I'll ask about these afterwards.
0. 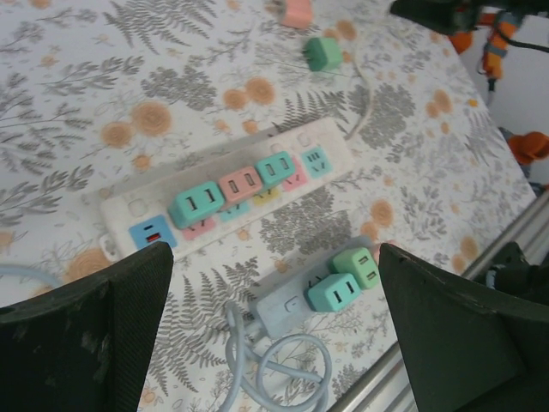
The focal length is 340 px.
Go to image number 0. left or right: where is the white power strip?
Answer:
Left
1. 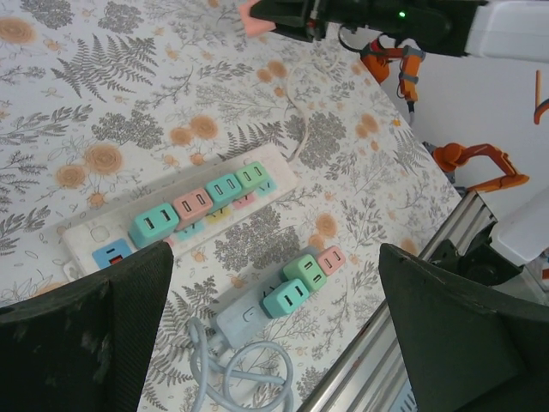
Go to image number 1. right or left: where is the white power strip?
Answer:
Left
